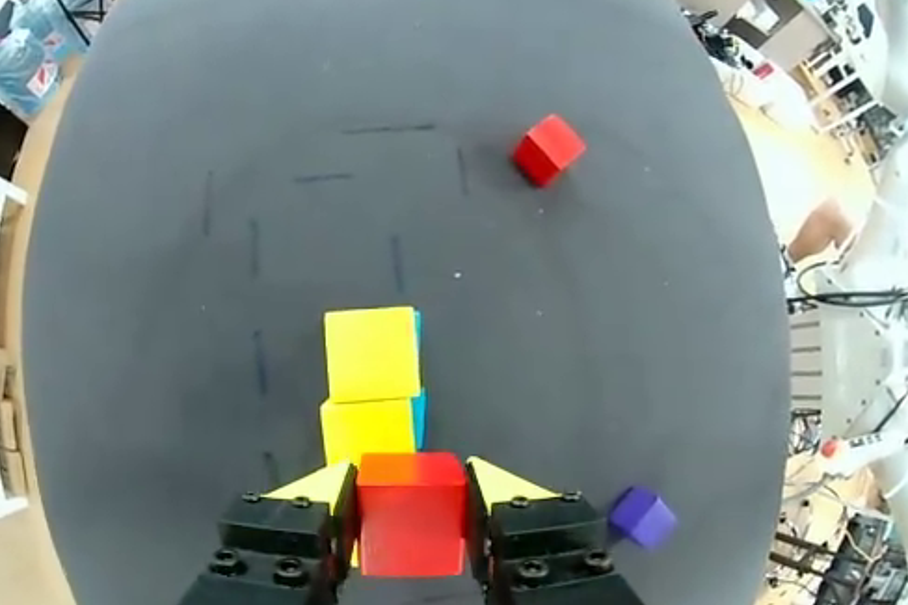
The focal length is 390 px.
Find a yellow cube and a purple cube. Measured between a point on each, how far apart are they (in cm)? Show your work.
Yellow cube: at (373, 349), depth ≈ 12.9 cm
Purple cube: at (640, 512), depth ≈ 19.3 cm
Gap in the image plane ≈ 19.5 cm
Depth gap = 19.3 - 12.9 = 6.4 cm
Straight-line distance = √(gap in the image plane² + depth gap²) = √(19.5² + 6.4²) = 20.5 cm
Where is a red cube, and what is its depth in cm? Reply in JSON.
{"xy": [549, 147], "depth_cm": 20.8}
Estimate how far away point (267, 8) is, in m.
0.241
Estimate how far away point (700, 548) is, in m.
0.218
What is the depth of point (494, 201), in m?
0.234
